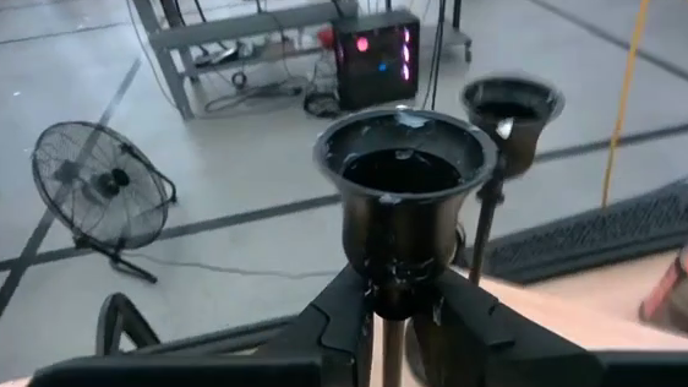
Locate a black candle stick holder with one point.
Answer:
(407, 194)

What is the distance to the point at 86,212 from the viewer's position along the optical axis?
1.409 meters

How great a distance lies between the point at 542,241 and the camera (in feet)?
2.625

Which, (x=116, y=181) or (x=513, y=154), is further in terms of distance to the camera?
(x=116, y=181)

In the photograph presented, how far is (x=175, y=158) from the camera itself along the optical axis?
7.441 ft

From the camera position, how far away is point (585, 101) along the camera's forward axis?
2348 mm

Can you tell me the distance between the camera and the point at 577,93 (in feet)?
7.933

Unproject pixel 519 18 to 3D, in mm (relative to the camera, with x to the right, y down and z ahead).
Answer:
(1536, -1525, 3431)

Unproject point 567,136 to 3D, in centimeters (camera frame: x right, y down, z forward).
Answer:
(119.3, -30.4, 208.9)

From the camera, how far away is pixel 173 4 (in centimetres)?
244.9

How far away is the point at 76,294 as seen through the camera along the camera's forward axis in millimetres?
1542

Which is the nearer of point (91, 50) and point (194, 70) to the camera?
point (194, 70)

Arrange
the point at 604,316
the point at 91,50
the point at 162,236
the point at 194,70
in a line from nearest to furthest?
the point at 604,316, the point at 162,236, the point at 194,70, the point at 91,50

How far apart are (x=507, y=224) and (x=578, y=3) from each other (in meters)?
3.123

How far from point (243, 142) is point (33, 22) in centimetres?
403.9

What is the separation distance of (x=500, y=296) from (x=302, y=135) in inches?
84.51

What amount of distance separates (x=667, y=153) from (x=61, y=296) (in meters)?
2.788

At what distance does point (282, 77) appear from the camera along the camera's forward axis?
291.2 cm
